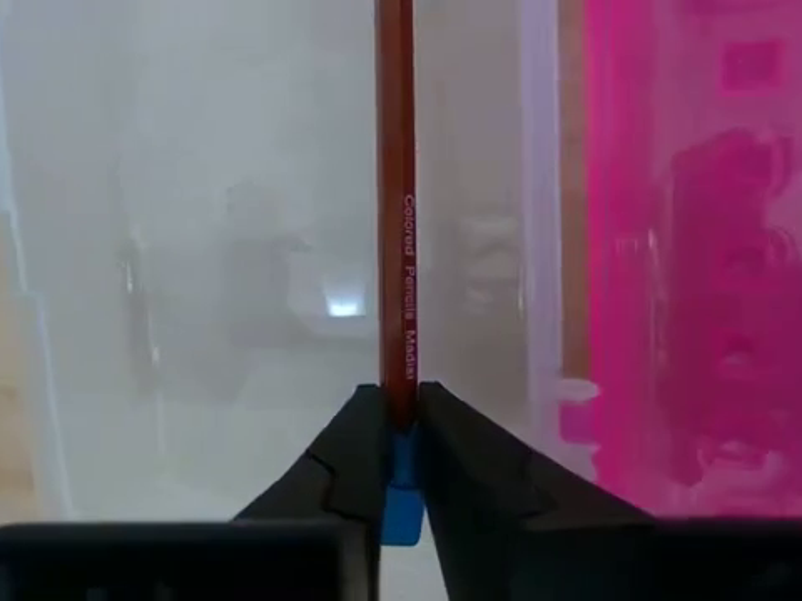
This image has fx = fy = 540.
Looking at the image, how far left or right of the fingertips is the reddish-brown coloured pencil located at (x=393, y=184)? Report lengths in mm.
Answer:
2 millimetres left to line up with the reddish-brown coloured pencil located at (x=393, y=184).
